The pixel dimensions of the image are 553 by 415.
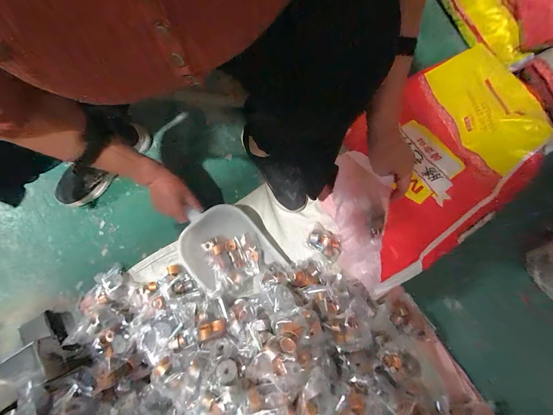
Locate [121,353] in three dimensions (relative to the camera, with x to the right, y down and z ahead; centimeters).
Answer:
(-31.3, 29.5, 47.6)

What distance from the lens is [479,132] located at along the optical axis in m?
0.72

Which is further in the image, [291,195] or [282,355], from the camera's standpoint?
[291,195]

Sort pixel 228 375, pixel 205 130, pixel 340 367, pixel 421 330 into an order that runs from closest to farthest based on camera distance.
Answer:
pixel 228 375
pixel 340 367
pixel 421 330
pixel 205 130

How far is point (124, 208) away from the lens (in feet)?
2.08

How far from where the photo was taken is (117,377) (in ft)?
1.51

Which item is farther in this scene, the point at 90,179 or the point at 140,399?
the point at 90,179

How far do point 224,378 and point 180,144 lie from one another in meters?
0.59

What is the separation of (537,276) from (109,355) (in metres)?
1.00

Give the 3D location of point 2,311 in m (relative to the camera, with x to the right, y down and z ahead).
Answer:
(-0.659, 0.250, 0.567)

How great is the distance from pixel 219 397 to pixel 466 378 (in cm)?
55.5

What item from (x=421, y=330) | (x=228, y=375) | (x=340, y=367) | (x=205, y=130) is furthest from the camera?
(x=205, y=130)

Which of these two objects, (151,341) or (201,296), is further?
(201,296)

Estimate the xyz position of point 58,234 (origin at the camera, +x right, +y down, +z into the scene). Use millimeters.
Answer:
(-569, 70, 615)

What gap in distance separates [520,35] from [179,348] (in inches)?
47.58

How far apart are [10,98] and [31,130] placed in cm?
3.6

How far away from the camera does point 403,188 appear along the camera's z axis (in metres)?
0.41

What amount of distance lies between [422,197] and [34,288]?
0.98 meters

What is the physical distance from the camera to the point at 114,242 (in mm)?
613

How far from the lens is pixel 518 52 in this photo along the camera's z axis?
68.2cm

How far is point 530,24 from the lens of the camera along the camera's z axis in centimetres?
66.7

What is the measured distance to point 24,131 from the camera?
28.9 centimetres

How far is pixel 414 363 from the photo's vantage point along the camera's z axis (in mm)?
520
